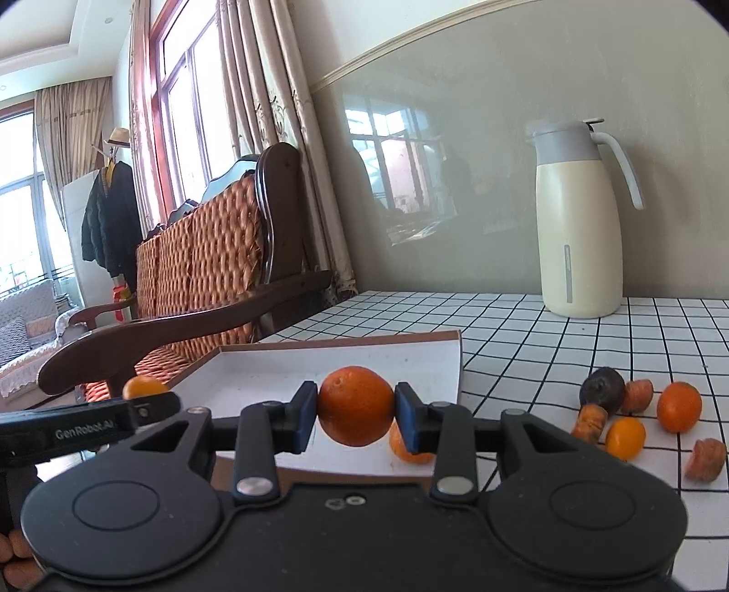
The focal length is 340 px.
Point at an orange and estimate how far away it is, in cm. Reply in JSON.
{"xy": [355, 401], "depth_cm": 11.9}
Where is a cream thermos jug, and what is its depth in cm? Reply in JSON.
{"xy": [578, 225], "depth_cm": 36.9}
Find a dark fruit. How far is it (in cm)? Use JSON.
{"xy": [603, 389], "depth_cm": 21.6}
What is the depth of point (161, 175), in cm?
175.2
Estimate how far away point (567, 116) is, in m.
0.42
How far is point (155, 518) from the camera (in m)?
0.04
